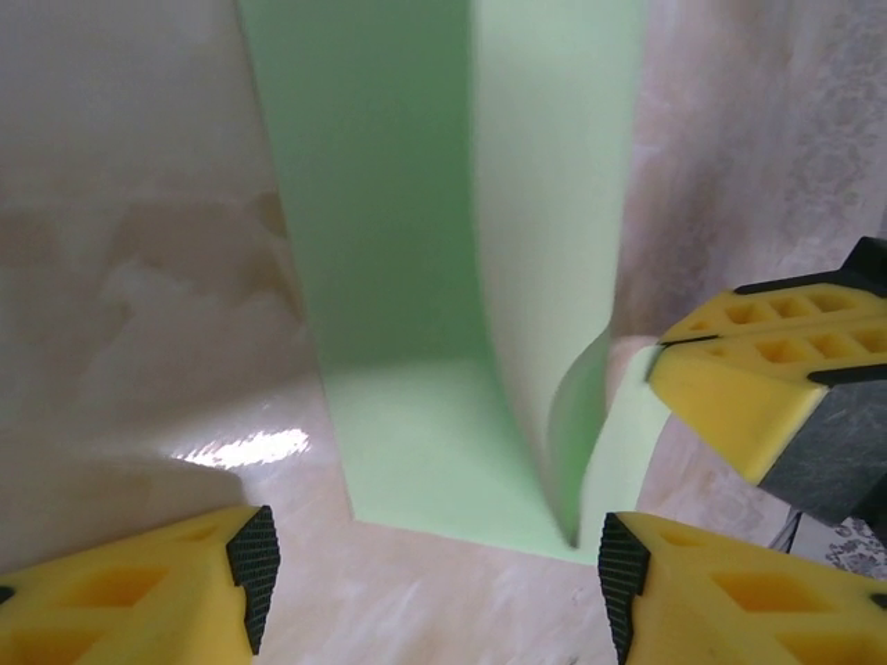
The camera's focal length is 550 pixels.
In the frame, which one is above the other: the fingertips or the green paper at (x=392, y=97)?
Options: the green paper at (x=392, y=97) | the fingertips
the green paper at (x=392, y=97)
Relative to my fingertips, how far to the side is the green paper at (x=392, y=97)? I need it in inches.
Left by 0.3 in.
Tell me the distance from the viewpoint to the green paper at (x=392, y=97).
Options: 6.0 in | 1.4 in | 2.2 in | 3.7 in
3.7 in
